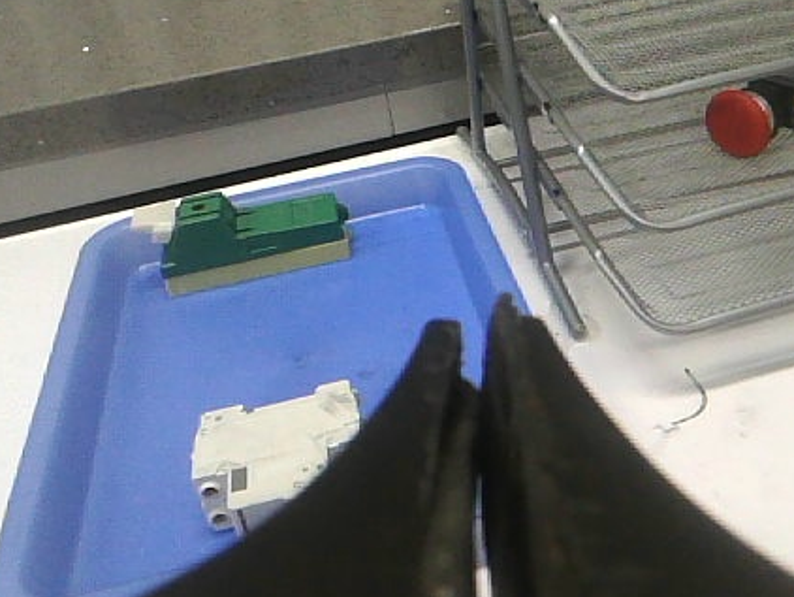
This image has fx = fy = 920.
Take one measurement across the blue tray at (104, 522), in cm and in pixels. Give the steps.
Physical span ~ 31.1 cm
Edges: (14, 487), (469, 187)
Span in pixels = sqrt((469 - 14)**2 + (487 - 187)**2) = 545 px
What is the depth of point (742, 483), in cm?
42.1
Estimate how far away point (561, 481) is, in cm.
7.8
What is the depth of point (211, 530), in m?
0.428
